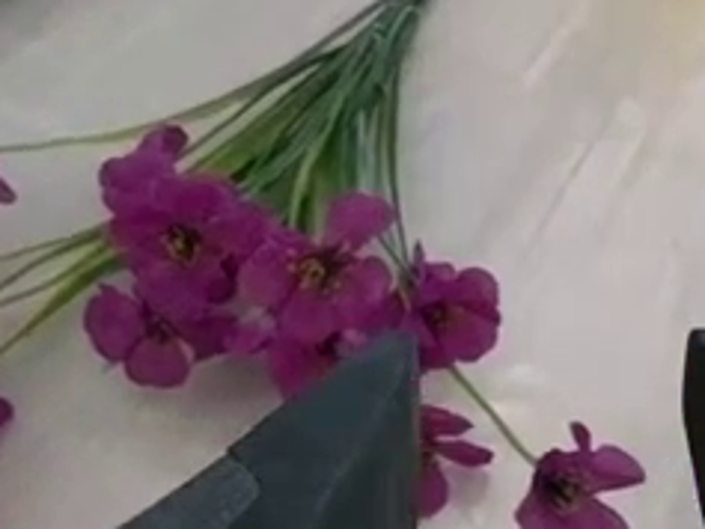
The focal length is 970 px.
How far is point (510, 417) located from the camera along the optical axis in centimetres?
25.7

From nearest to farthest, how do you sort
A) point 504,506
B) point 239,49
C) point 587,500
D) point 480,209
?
point 587,500 < point 504,506 < point 480,209 < point 239,49

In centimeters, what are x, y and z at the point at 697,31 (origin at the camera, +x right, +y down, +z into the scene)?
(13.6, -9.2, 36.3)

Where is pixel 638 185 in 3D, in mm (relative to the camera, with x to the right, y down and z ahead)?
(95, -26, 310)

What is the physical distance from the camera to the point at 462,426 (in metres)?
0.24

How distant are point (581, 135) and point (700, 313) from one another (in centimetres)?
8.0

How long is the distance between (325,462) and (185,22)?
12.08 inches

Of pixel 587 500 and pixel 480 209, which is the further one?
pixel 480 209

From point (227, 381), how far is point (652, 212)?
0.14 metres

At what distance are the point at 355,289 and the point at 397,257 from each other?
0.07 metres

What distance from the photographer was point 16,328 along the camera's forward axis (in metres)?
0.27

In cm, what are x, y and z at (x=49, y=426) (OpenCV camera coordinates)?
(-7.5, 4.1, 25.6)

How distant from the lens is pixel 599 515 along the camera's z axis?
7.98 inches

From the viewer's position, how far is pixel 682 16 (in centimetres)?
36.8

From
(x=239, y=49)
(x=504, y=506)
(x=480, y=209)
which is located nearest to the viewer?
(x=504, y=506)

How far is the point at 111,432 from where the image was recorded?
25.4cm

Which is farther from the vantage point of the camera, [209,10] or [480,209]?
[209,10]

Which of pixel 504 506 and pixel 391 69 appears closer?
pixel 504 506

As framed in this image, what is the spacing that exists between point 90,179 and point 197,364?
7.9 cm

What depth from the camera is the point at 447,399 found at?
26.0cm

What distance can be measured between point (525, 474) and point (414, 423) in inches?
6.36

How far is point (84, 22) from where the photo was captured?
358 millimetres

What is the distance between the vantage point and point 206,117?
31.9 centimetres
